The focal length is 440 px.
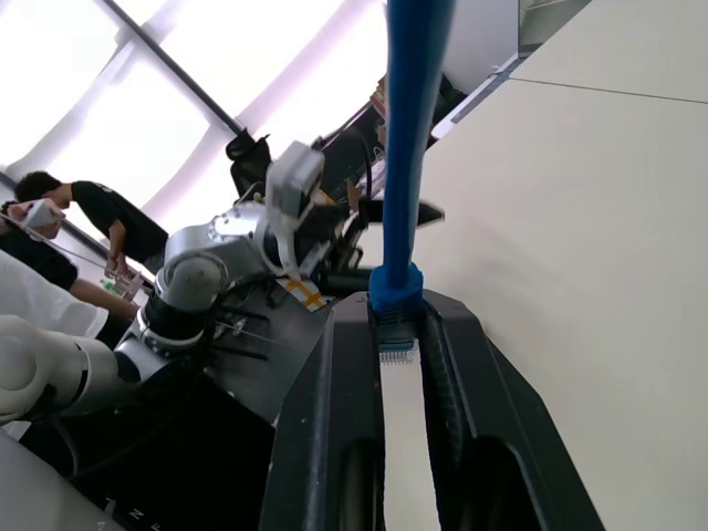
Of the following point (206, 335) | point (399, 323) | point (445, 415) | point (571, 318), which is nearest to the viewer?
point (445, 415)

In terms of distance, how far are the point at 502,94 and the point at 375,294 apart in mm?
687

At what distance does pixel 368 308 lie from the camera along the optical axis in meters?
0.087

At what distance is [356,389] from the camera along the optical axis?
0.063 metres

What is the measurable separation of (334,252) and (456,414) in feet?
1.037

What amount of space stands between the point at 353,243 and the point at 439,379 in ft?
1.104

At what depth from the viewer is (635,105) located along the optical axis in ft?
1.357

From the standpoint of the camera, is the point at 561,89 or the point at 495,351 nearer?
the point at 495,351

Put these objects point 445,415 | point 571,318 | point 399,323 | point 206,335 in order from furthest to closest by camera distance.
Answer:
point 206,335
point 571,318
point 399,323
point 445,415

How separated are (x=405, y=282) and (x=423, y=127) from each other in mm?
35

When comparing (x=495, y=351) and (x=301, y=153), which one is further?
(x=301, y=153)

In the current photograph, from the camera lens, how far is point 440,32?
2.15 inches

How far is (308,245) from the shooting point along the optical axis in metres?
0.353

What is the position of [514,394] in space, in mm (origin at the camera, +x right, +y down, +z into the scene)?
(25, 19, 65)

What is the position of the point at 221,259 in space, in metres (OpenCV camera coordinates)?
(-0.111, -0.006, 0.383)

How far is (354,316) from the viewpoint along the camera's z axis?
0.080 m

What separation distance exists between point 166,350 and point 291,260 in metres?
0.182

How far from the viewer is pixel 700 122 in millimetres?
339

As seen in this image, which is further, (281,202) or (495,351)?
(281,202)

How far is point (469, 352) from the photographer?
0.070 metres

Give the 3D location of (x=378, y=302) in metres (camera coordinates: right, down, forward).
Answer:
(0.006, 0.008, 0.089)

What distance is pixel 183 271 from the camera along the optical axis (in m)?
0.377

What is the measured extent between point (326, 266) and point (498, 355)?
1.008ft
